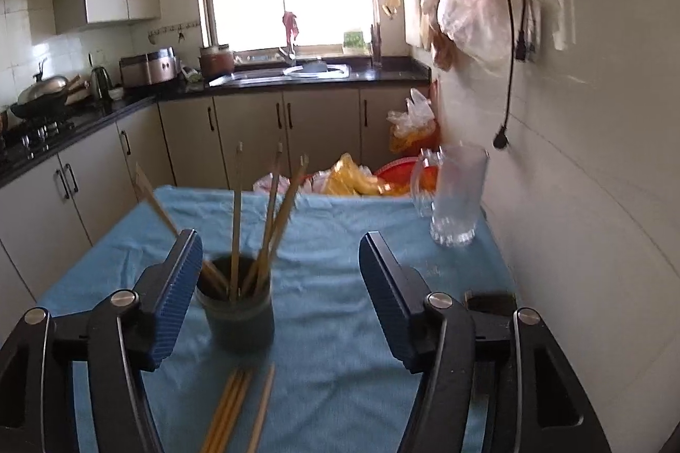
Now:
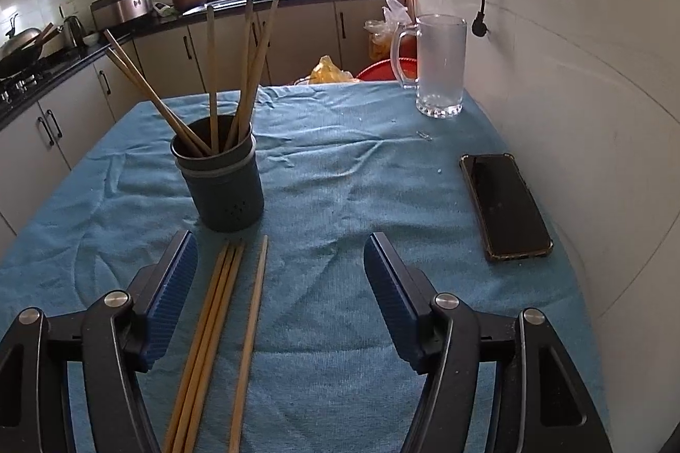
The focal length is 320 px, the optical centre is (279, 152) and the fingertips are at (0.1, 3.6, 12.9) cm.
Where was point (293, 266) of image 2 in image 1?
[294, 396]
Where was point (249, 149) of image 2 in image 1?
[265, 296]
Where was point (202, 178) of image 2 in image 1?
[219, 318]
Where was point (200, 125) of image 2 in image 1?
[222, 262]
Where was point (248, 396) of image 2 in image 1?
out of view
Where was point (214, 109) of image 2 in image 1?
[237, 245]
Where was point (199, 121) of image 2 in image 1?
[221, 256]
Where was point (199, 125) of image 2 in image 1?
[222, 261]
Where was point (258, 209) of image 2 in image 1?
[269, 335]
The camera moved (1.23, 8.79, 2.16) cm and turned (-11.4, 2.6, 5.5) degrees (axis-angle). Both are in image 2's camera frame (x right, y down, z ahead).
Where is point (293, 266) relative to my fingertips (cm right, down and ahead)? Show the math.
Match in image 1: (294, 396)
Lens distortion: too large to triangulate
Depth ≈ 28.4 cm
Right of the camera ≈ 1.2 cm
Down from the camera ≈ 10.6 cm
From the fingertips = (right, down, depth) - fingertips = (1.2, 10.6, 28.4) - (0.1, 3.6, 12.9) = (1.1, 7.0, 15.5) cm
Would closing now pinch that exact spot? no
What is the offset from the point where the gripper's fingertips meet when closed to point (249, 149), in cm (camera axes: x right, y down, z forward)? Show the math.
Match in image 1: (265, 296)
Lens distortion: too large to triangulate
Depth ≈ 30.0 cm
Right of the camera = (x - centre x) · depth / focal length = (249 - 279) · 30.0 / 320 = -2.8 cm
Down from the camera = (y - centre y) · depth / focal length = (149 - 152) · 30.0 / 320 = -0.3 cm
From the fingertips = (right, down, depth) - fingertips = (-2.8, -0.3, 30.0) - (0.1, 3.6, 12.9) = (-2.9, -3.9, 17.1) cm
Would closing now pinch that exact spot? no
